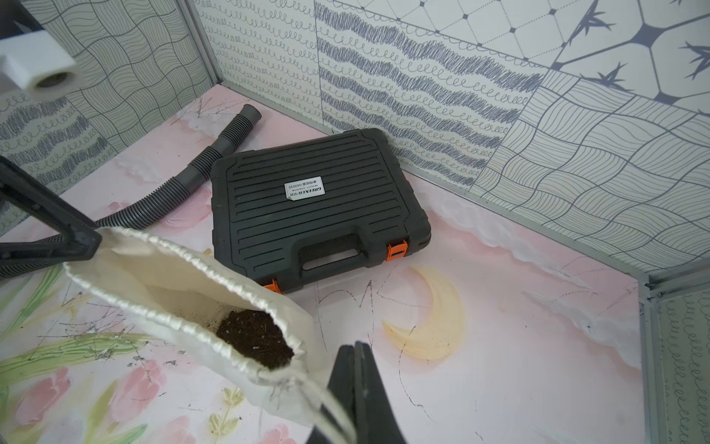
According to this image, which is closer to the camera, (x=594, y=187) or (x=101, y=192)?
(x=594, y=187)

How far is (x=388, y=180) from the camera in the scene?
0.481 m

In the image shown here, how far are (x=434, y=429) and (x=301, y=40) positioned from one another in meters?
0.704

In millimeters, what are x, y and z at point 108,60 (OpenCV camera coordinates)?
(-545, -325, 555)

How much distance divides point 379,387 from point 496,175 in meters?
0.555

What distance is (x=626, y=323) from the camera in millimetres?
438

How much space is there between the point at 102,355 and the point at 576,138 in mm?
818

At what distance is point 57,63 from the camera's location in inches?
6.35

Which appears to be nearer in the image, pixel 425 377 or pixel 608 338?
pixel 425 377

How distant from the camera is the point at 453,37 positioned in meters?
0.391

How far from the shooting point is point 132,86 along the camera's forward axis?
0.614 metres

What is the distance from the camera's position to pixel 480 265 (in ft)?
1.591

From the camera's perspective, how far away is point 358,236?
1.417 ft

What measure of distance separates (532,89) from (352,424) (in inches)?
19.19

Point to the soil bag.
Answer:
[127, 277]

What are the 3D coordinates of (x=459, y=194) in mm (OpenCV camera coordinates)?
(254, -49, 584)

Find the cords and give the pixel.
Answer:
(327, 402)

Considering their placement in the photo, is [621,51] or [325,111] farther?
[325,111]

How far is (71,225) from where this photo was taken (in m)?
0.144
